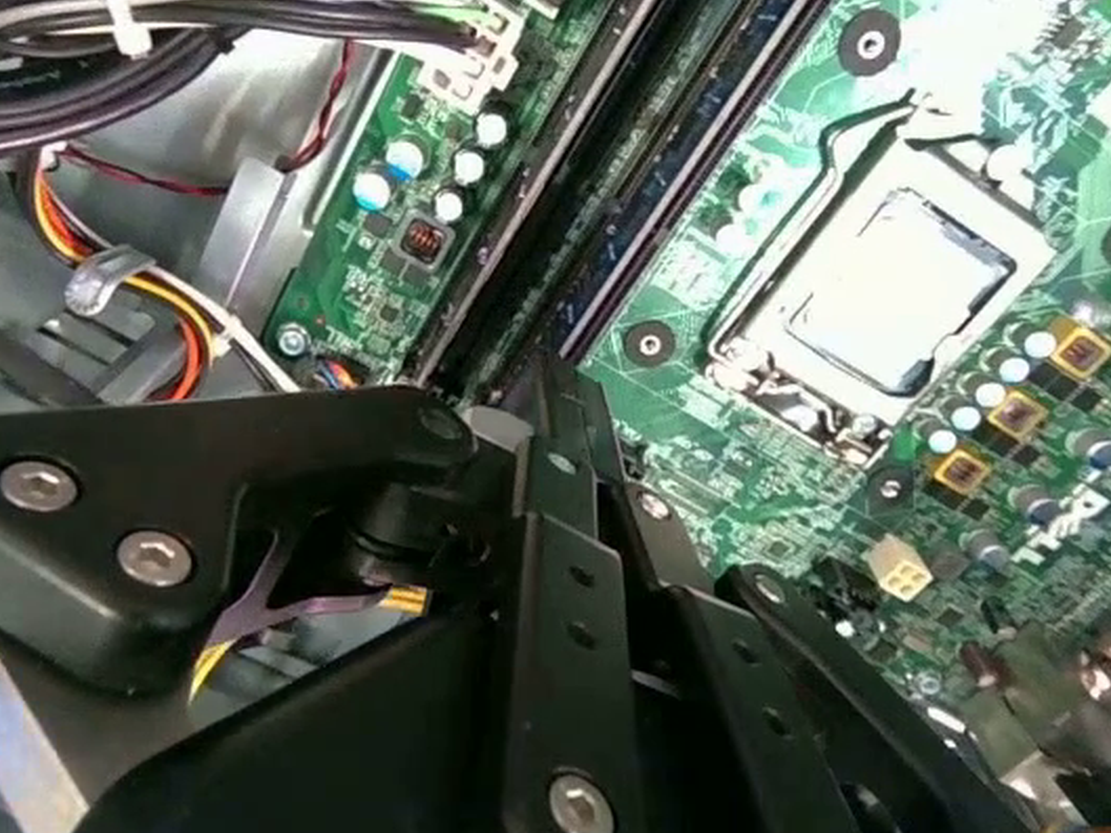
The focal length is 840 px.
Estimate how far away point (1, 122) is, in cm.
12.3
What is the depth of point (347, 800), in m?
0.07
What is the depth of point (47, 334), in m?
0.21
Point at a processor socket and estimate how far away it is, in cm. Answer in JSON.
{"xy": [906, 254], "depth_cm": 17.9}
